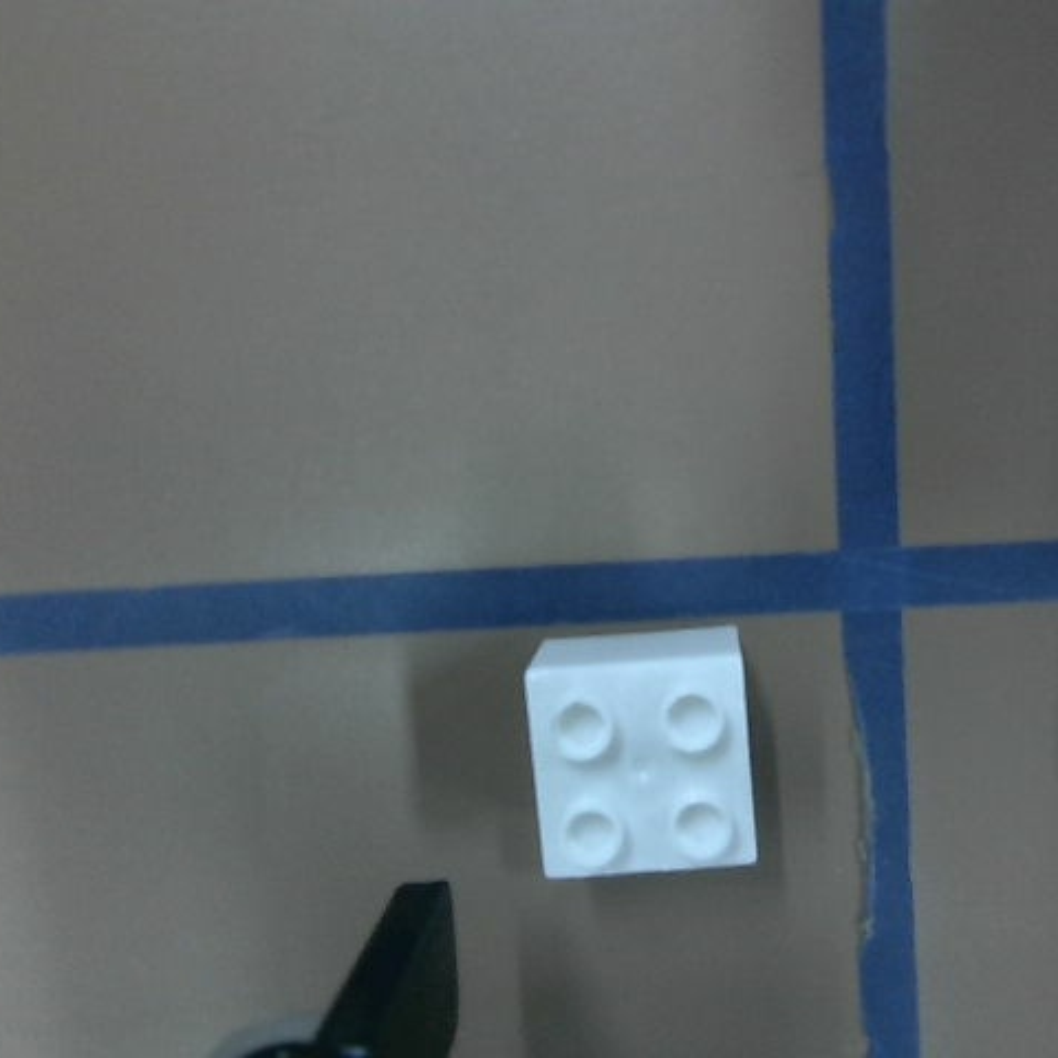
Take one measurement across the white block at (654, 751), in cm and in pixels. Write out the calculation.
Real size ≈ 3.2 cm
Edges: (533, 761), (748, 745)
Size in the image = √((748 - 533)² + (761 - 745)²) = 216 px
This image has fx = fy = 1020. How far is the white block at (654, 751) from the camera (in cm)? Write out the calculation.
Distance = focal length × real size / size in the image = 1020 × 3.2 / 216 = 15.1 cm
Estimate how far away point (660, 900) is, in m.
0.176
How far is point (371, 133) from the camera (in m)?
0.162
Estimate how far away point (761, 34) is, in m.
0.160
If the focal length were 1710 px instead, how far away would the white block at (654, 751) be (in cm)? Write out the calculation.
Distance = focal length × real size / size in the image = 1710 × 3.2 / 216 = 25.3 cm
